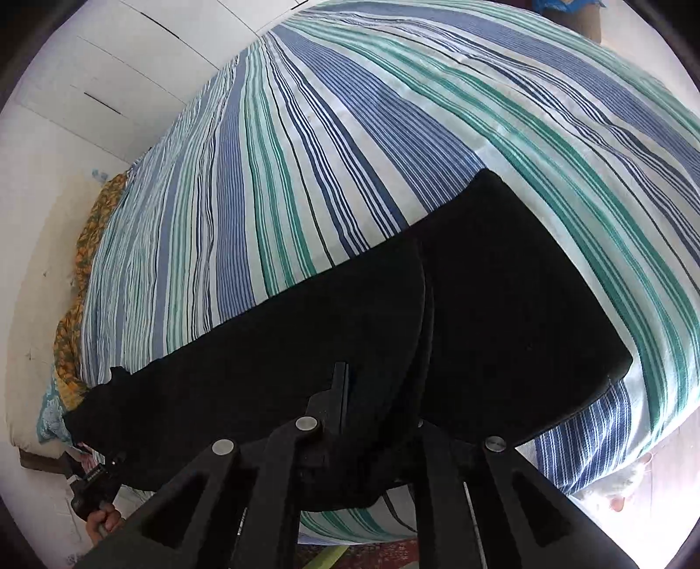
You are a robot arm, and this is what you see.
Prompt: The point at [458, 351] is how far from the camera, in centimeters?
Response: 12.3 centimeters.

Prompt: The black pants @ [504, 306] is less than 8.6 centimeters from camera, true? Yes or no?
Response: No.

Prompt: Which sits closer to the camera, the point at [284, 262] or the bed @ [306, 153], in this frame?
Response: The point at [284, 262].

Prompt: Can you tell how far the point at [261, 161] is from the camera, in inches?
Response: 11.9 inches.

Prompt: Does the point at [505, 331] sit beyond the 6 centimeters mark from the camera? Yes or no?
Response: Yes.

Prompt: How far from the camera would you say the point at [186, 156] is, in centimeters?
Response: 53.2 centimeters.

